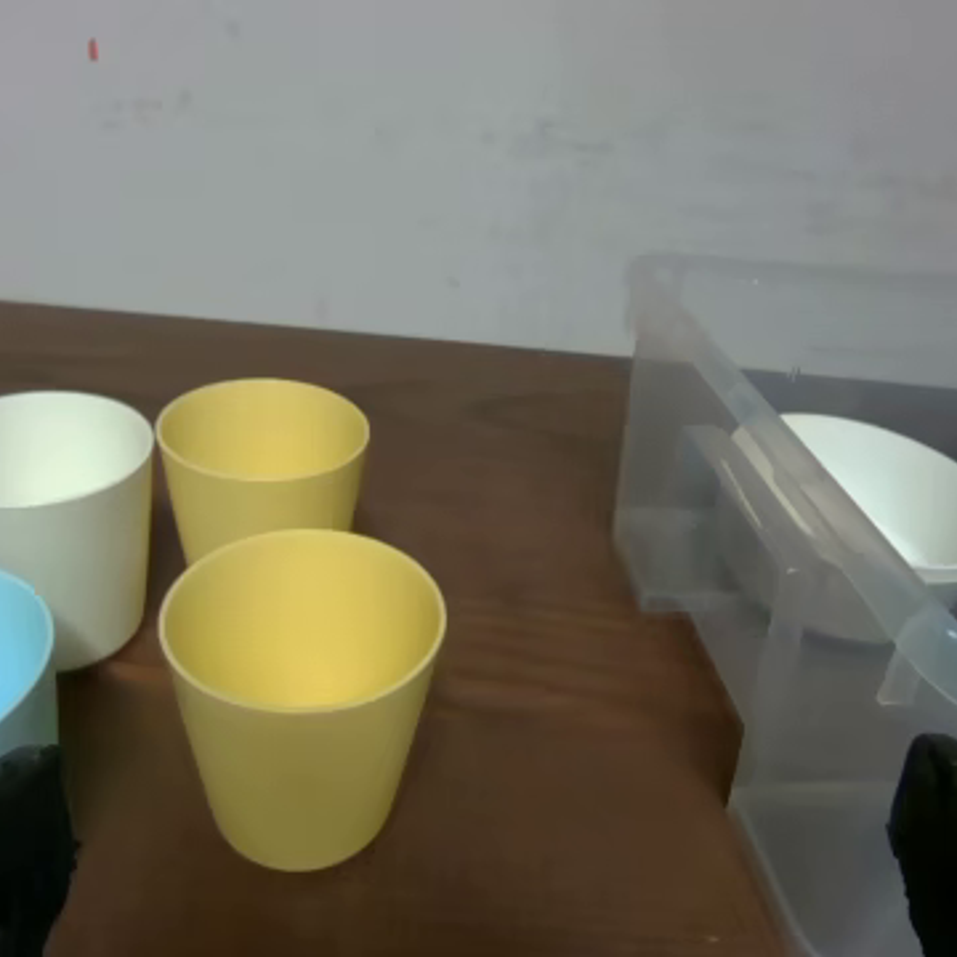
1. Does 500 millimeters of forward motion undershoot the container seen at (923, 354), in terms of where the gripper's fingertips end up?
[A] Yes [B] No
B
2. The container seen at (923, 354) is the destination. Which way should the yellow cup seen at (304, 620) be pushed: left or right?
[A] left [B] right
B
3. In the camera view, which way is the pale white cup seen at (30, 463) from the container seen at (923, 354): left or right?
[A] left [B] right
A
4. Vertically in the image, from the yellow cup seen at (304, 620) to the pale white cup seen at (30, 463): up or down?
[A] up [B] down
A
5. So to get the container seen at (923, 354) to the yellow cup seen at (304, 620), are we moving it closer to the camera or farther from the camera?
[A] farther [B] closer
B
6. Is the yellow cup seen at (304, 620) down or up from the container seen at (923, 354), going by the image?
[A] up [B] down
B
